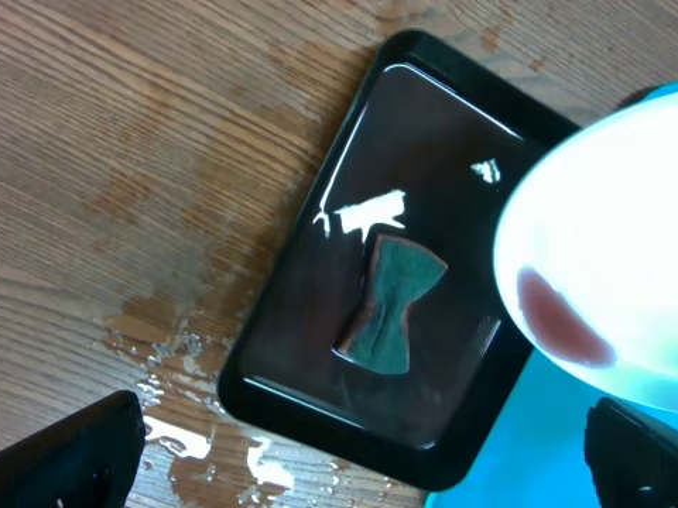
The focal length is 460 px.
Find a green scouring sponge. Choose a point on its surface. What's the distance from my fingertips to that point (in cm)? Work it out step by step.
Where the fingertips would meet: pixel (361, 417), depth ≈ 9.5 cm
Green scouring sponge: pixel (407, 270), depth ≈ 30.8 cm
Ahead = object depth − fingertip depth = 30.8 − 9.5 = 21.3 cm
Right of the fingertips ≈ 2.8 cm
Down from the fingertips ≈ -2.4 cm
Total distance = √(ahead² + right² + down²) = √(21.3² + 2.8² + (-2.4)²) = 21.6 cm
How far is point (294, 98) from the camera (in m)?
0.309
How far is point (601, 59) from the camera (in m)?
0.340
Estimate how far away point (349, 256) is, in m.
0.328
